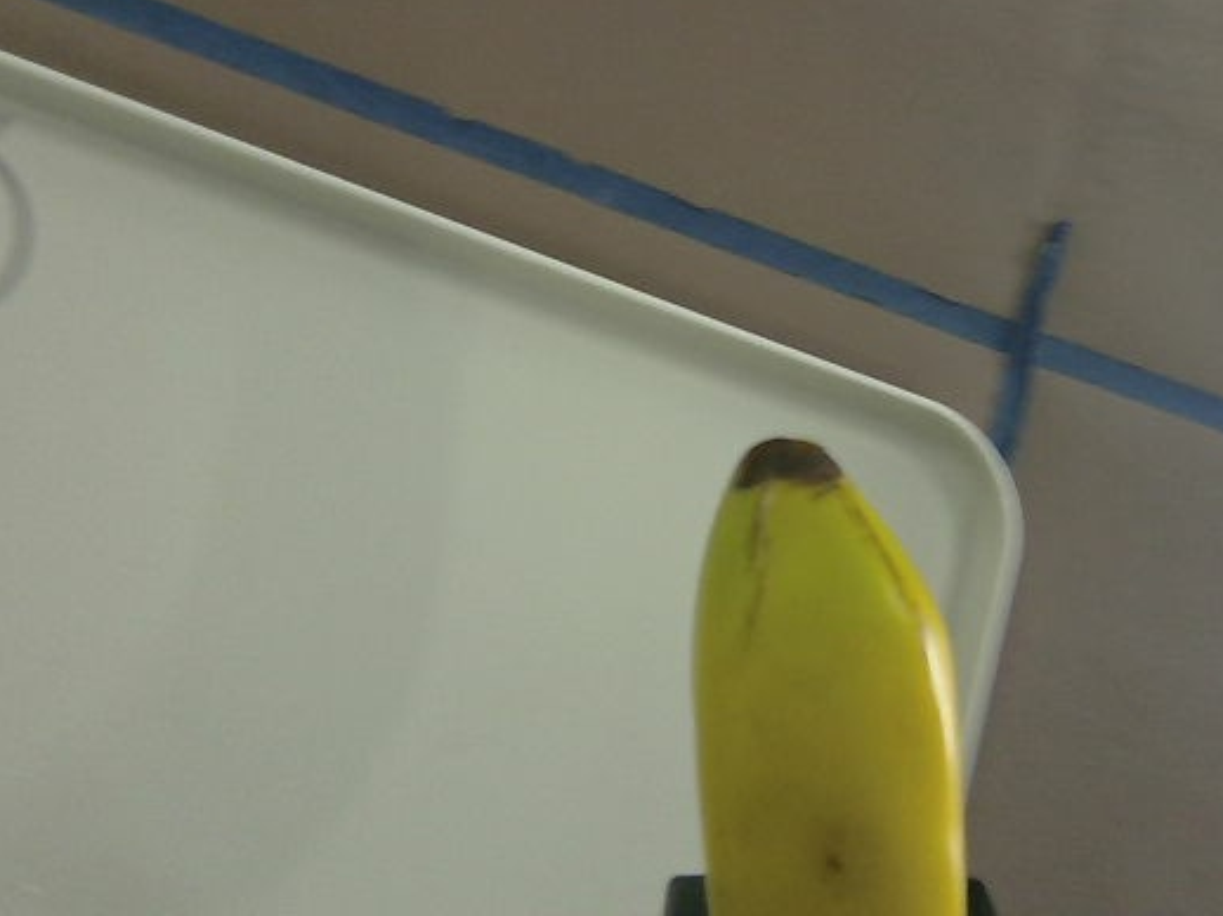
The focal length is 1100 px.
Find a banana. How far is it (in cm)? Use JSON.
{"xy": [832, 803], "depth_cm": 12.1}
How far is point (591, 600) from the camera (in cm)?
27.7
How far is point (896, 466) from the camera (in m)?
0.298
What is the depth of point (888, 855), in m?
0.120
